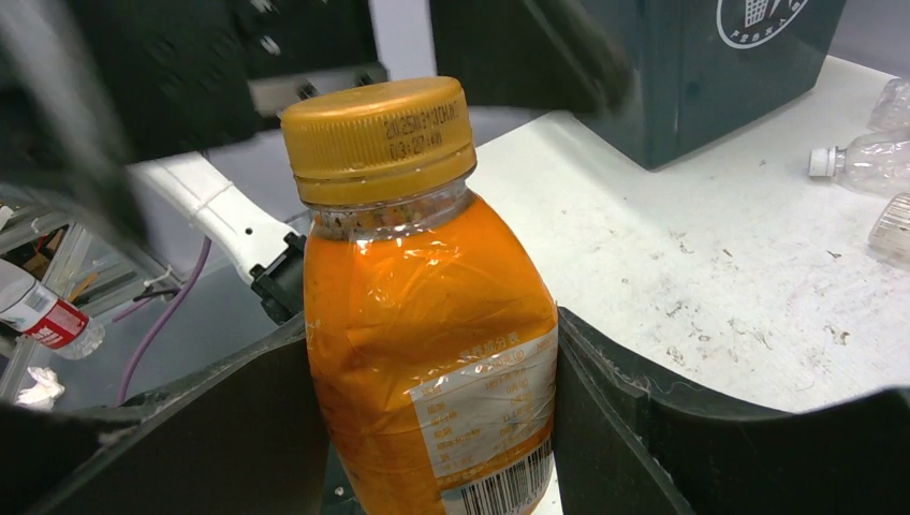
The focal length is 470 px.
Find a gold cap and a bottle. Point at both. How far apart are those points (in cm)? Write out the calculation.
Gold cap: at (378, 134), depth ≈ 8.4 cm
Bottle: at (429, 354), depth ≈ 9.3 cm
Offset in the image plane ≈ 4.2 cm
Depth offset = 9.3 - 8.4 = 0.9 cm
Total distance = √(offset in the image plane² + depth offset²) = √(4.2² + 0.9²) = 4.3 cm
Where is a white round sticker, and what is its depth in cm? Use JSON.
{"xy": [764, 19], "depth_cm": 49.1}
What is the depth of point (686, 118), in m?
0.548
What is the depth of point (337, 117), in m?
0.083
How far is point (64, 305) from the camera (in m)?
0.668
